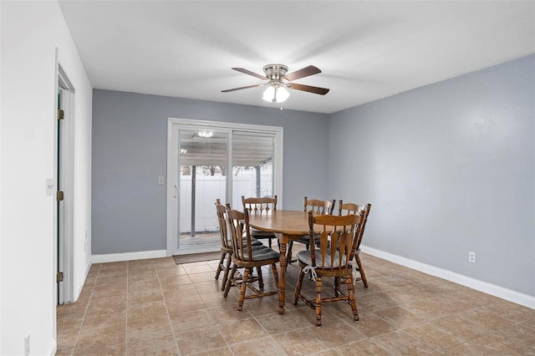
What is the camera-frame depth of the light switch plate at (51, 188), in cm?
193.3
